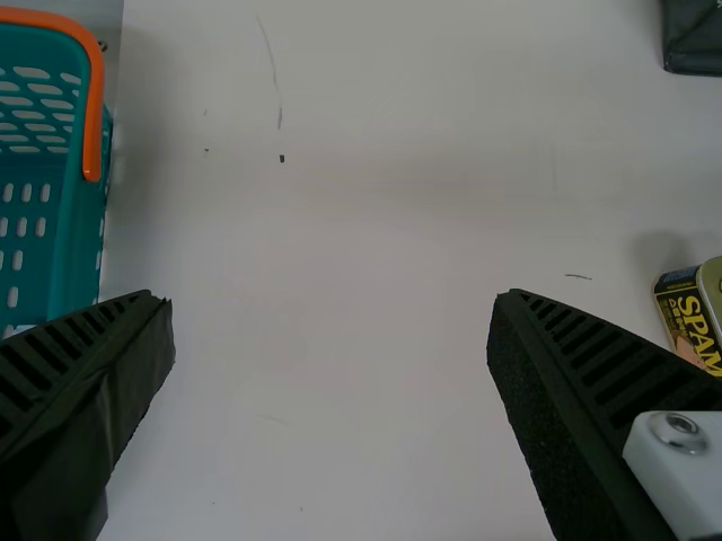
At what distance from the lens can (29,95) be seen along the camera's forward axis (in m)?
0.36

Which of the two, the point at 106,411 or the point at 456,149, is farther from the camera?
the point at 456,149

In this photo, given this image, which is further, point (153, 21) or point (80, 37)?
point (153, 21)

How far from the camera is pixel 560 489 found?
2.96 inches

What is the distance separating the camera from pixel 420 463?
31.1 cm

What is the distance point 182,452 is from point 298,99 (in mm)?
278

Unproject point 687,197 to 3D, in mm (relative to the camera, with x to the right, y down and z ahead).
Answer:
(287, -58, 383)

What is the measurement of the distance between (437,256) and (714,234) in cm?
25.0

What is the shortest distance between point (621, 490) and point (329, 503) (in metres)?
0.28

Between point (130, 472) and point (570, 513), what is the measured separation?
0.989 feet

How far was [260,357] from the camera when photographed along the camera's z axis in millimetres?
313

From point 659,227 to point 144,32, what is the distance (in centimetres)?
46.0

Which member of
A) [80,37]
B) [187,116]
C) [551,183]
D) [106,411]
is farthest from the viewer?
[551,183]

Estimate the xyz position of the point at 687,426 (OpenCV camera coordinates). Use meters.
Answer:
(0.048, 0.024, 0.064)

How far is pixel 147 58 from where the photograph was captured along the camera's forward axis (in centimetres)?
35.0

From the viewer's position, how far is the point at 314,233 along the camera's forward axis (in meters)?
0.34

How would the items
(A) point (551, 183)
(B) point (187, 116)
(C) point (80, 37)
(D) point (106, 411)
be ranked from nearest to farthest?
(D) point (106, 411) < (C) point (80, 37) < (B) point (187, 116) < (A) point (551, 183)

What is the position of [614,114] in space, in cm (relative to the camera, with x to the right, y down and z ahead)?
(22.8, -13.5, 39.3)

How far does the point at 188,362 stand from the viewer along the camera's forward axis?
307 millimetres

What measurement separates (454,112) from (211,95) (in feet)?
0.66

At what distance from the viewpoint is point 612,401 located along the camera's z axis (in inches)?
2.94

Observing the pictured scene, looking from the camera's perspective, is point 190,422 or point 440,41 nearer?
point 190,422

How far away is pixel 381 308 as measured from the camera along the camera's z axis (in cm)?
33.1
